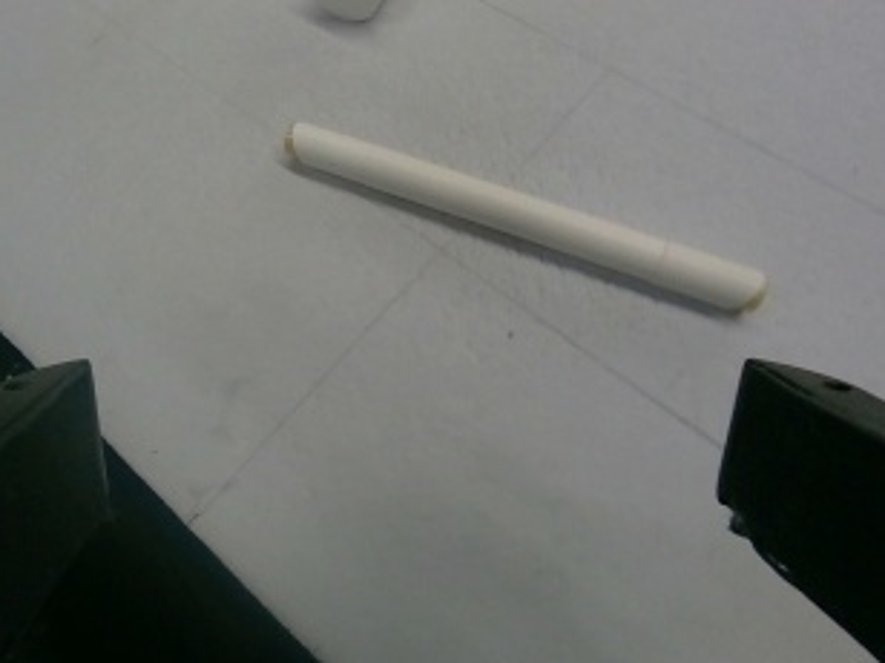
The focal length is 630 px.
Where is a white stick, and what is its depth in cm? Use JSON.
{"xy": [673, 265], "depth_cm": 17.6}
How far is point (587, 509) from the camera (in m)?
0.164
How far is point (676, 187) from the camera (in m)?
0.196
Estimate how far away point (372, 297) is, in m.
0.191
